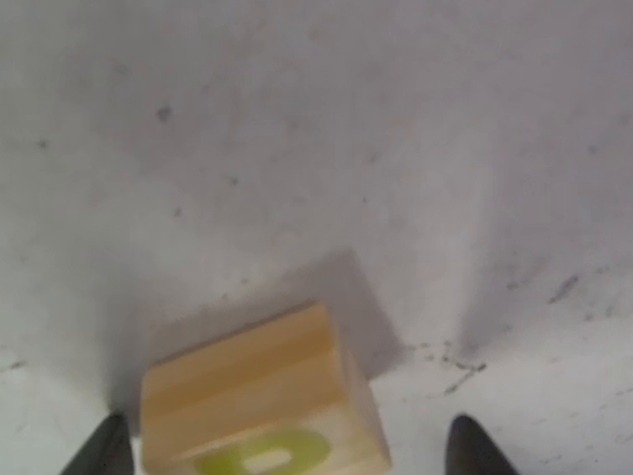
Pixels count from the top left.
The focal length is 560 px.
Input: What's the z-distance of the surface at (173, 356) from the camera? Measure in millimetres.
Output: 90 mm
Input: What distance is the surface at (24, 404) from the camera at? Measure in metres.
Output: 0.092 m
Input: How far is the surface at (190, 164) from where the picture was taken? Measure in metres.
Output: 0.064 m
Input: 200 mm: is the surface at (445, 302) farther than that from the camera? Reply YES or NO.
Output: NO
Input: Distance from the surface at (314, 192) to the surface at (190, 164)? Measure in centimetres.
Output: 1.6 cm
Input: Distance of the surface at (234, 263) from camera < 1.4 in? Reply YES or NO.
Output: NO
